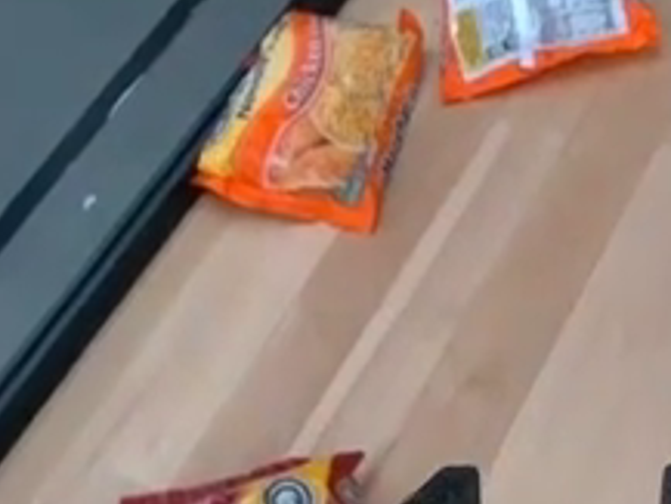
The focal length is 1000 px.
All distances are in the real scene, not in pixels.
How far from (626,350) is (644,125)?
139mm

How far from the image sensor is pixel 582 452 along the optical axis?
16.27 inches

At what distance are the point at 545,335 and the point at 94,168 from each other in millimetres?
1700

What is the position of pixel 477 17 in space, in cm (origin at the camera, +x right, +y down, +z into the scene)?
(8.3, -13.4, 58.0)

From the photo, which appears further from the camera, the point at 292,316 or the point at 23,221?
the point at 23,221

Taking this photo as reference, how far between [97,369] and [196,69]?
165.5 cm

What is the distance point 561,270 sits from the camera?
0.476m

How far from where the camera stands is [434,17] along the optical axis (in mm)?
622

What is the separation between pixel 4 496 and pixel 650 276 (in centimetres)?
33.3

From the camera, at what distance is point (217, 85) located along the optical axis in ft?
6.793

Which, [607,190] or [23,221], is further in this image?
[23,221]

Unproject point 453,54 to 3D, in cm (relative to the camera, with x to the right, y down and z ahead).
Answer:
(7.0, -11.4, 58.5)

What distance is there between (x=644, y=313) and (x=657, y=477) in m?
0.083

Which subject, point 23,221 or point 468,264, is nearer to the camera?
point 468,264

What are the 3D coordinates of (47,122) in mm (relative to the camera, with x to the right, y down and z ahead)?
(-583, -263, 2196)

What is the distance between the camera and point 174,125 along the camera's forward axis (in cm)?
204.4

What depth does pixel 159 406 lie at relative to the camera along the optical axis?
512mm

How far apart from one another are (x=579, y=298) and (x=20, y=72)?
208.3cm

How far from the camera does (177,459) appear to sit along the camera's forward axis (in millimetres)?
488

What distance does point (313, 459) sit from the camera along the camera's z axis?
0.425m

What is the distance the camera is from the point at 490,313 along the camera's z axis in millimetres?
476
